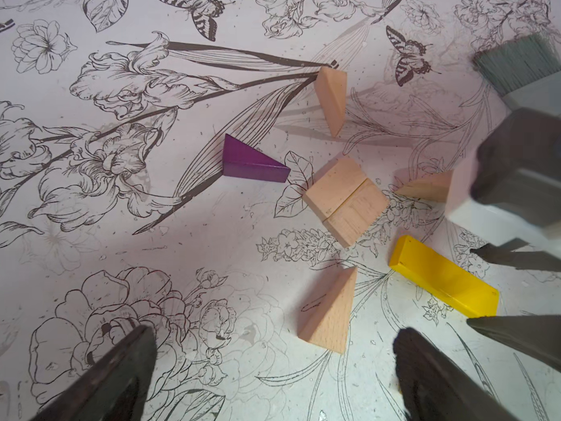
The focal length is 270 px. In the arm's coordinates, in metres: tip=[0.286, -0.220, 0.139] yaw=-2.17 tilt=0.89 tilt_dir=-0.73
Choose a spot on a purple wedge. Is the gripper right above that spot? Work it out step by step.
Purple wedge: pixel (251, 161)
Going straight down, the gripper lands at: (251, 328)
Offset right in the image ≈ -0.006 m
Offset up in the image ≈ 0.119 m
Image right, in the arm's axes = (cos(yaw), sin(yaw)) = (cos(-2.17), sin(-2.17)) = (-0.564, -0.826)
Image up, in the arm's axes = (-sin(yaw), cos(yaw)) = (0.826, -0.564)
Move = offset right · image right + offset up · image up = -0.006 · (-0.564, -0.826) + 0.119 · (0.826, -0.564) = (0.102, -0.062) m
Target = tip + move = (0.286, -0.220) + (0.102, -0.062) = (0.388, -0.282) m
Length of the move = √(0.102² + (-0.062)²) = 0.119 m
Lined up (within 0.02 m)? 0.119 ≥ 0.02, so no
